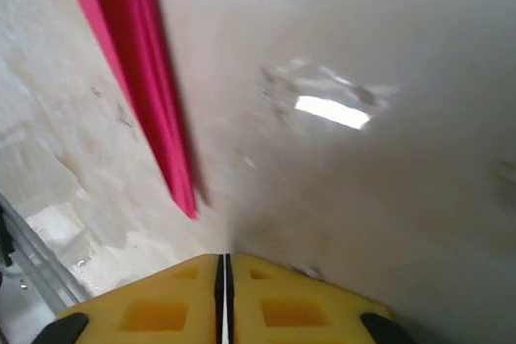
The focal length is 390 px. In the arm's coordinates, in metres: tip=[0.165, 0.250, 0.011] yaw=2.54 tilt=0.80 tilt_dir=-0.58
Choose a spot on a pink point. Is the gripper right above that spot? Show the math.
Pink point: pixel (184, 191)
Where the gripper would land: (234, 266)
Offset right in the picture ≈ -0.014 m
Offset up in the picture ≈ 0.016 m
Picture right, in the arm's axes = (cos(yaw), sin(yaw)) = (cos(2.54), sin(2.54)) = (-0.824, 0.566)
Picture up, in the arm's axes = (-sin(yaw), cos(yaw)) = (-0.566, -0.824)
Move = offset right * picture right + offset up * picture up = -0.014 * (-0.824, 0.566) + 0.016 * (-0.566, -0.824) = (0.002, -0.021) m
Goal = tip + move = (0.165, 0.250) + (0.002, -0.021) = (0.167, 0.229) m
Length of the move = sqrt(0.002^2 + (-0.021)^2) = 0.021 m
Lined up (within 0.02 m)? 0.021 >= 0.02, so no
